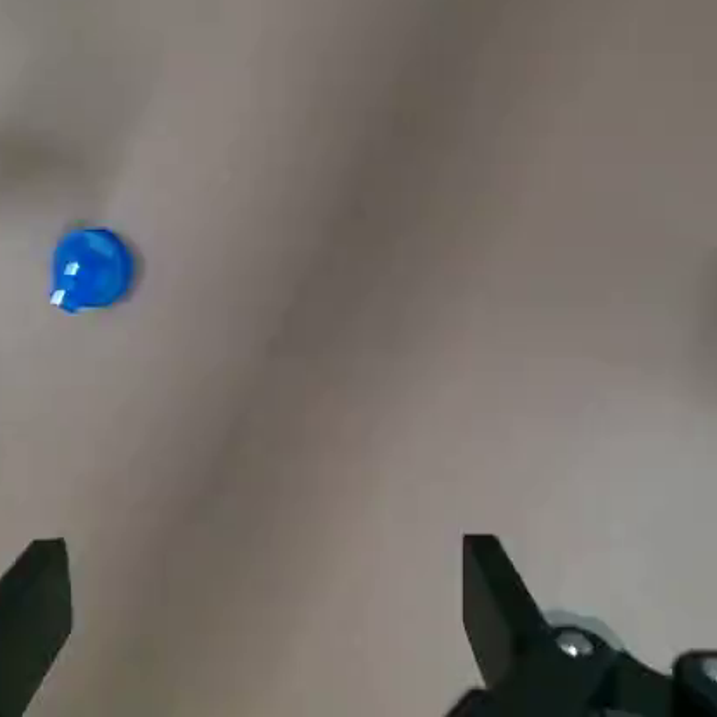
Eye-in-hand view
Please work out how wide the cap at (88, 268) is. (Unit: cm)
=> 6.4 cm
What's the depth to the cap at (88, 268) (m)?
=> 0.510 m
